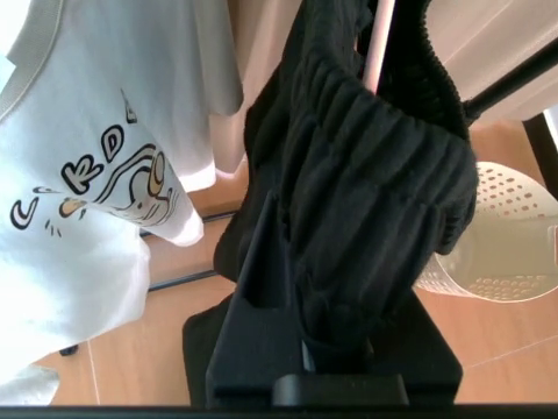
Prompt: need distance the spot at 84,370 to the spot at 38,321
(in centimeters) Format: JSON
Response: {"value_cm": 83}

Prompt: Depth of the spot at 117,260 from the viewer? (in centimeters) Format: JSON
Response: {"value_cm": 60}

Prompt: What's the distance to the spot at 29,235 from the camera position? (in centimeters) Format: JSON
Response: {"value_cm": 34}

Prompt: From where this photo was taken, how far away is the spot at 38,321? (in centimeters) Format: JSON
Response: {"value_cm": 39}

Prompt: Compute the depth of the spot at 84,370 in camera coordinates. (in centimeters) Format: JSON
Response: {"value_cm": 108}

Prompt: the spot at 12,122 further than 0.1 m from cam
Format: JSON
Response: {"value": true}

